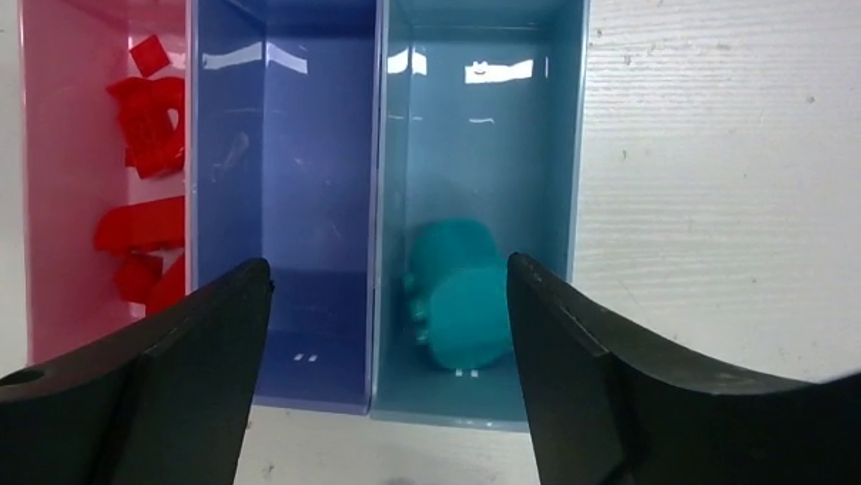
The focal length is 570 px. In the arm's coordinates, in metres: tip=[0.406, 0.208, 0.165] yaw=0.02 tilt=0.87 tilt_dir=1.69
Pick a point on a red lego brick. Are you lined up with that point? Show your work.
Red lego brick: pixel (150, 56)
Where the gripper would land, going straight down: (428, 232)
Gap right in the image ≈ -0.142 m
Gap up in the image ≈ 0.091 m
Image right, in the arm's axes = (cos(yaw), sin(yaw)) = (cos(0.02), sin(0.02)) = (1.000, 0.020)
Image up, in the arm's axes = (-sin(yaw), cos(yaw)) = (-0.020, 1.000)
Move = gap right × image right + gap up × image up = -0.142 × (1.000, 0.020) + 0.091 × (-0.020, 1.000) = (-0.144, 0.088) m
Target = tip + move = (0.406, 0.208) + (-0.144, 0.088) = (0.262, 0.296) m
Distance to move = √((-0.144)² + 0.088²) = 0.169 m
Lined up (within 0.02 m)? 0.169 ≥ 0.02, so no
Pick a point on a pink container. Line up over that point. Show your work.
Pink container: pixel (83, 23)
Where the gripper would land, going straight down: (428, 232)
Gap right in the image ≈ -0.154 m
Gap up in the image ≈ 0.099 m
Image right, in the arm's axes = (cos(yaw), sin(yaw)) = (cos(0.02), sin(0.02)) = (1.000, 0.020)
Image up, in the arm's axes = (-sin(yaw), cos(yaw)) = (-0.020, 1.000)
Move = gap right × image right + gap up × image up = -0.154 × (1.000, 0.020) + 0.099 × (-0.020, 1.000) = (-0.156, 0.096) m
Target = tip + move = (0.406, 0.208) + (-0.156, 0.096) = (0.250, 0.304) m
Distance to move = √((-0.156)² + 0.096²) = 0.183 m
Lined up before the move (within 0.02 m)? 0.183 ≥ 0.02, so no
